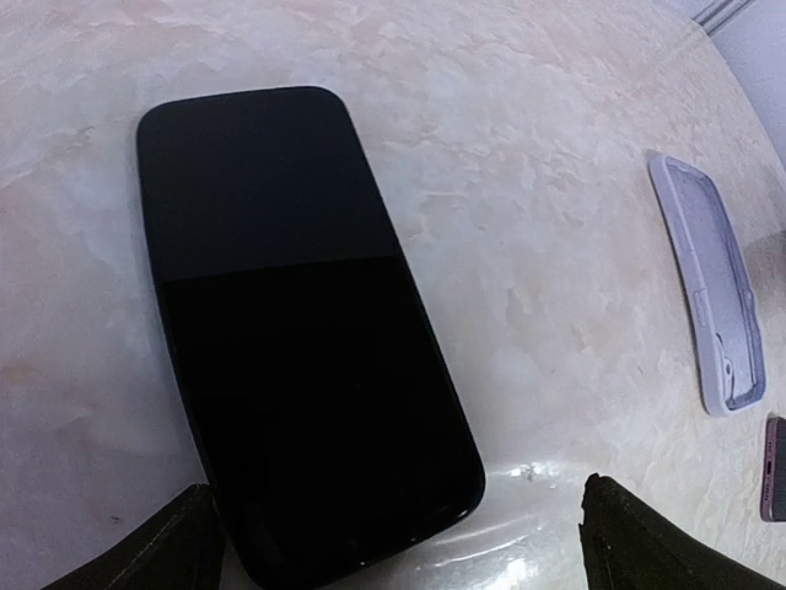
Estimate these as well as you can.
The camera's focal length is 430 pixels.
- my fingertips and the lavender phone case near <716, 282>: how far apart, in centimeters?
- 23 centimeters
